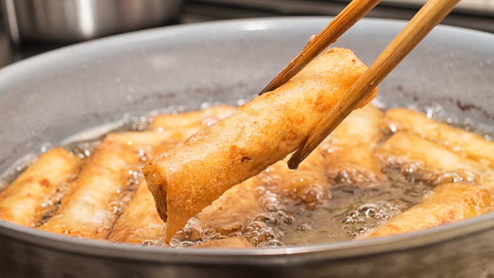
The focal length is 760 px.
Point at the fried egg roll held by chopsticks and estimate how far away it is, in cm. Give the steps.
Position in the image: (247, 138)
Edge pixels: (156, 204), (360, 61)
Size in pixels = √((360 - 156)² + (204 - 61)²) = 249 px
Actual size ≈ 9.8 cm
Depth = focal length · actual size / size in pixels = 760 · 9.8 / 249 = 29.9 cm
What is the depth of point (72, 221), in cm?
34.8
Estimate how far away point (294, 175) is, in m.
0.381
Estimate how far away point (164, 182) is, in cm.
28.5
